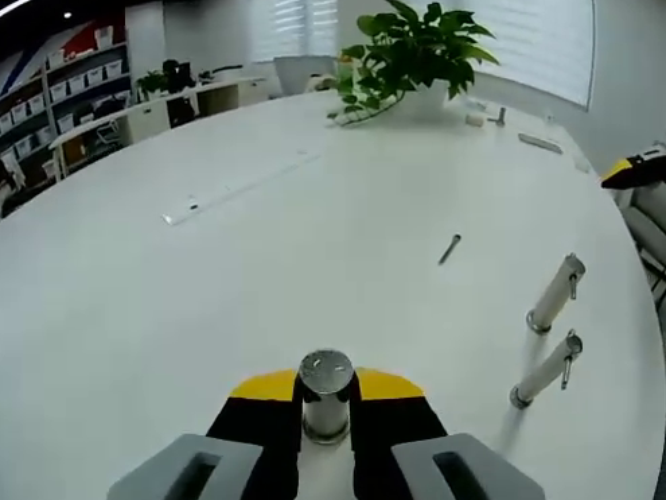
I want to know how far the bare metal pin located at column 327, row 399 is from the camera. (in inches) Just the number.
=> 4.0
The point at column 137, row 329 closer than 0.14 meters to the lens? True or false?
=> False
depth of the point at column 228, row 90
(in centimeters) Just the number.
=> 265.6
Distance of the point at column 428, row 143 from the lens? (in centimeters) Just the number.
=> 54.2
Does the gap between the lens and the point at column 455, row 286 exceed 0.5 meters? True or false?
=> False
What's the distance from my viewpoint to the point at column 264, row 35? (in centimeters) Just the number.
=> 291.5
